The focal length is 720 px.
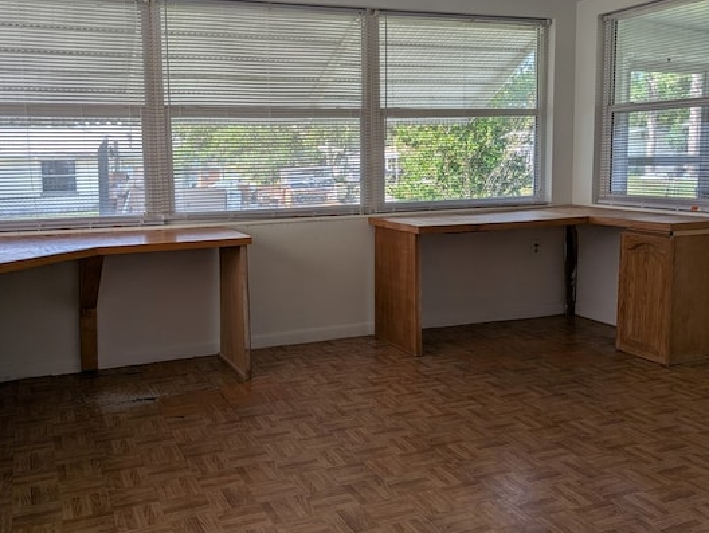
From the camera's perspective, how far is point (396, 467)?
300 centimetres

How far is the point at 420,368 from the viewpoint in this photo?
4.35 metres

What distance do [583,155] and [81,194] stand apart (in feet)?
12.0

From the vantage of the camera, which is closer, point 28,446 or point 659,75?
point 28,446

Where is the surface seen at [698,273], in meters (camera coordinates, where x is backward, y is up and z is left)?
(-4.39, -0.04, -2.05)

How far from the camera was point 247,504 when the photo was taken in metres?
2.71

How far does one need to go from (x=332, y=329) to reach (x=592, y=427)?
81.2 inches

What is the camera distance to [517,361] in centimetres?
448

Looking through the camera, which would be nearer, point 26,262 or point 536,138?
point 26,262

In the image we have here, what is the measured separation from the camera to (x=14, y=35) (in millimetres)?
3953

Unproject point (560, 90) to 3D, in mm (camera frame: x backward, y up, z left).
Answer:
(-5496, 1338, -1564)

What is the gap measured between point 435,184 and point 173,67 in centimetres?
201

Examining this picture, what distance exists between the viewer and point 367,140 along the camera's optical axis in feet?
16.3

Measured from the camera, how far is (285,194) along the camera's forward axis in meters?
4.79

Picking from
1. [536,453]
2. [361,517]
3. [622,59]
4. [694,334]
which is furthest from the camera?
[622,59]

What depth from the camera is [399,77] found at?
501cm

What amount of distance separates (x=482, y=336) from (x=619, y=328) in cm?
91

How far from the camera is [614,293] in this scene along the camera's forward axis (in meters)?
5.35

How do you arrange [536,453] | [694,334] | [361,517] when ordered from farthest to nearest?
1. [694,334]
2. [536,453]
3. [361,517]

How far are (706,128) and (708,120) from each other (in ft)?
0.17

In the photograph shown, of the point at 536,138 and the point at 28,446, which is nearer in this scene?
the point at 28,446

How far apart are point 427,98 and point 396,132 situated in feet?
1.11

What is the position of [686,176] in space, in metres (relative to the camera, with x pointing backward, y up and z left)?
(-4.81, 0.59, -2.18)
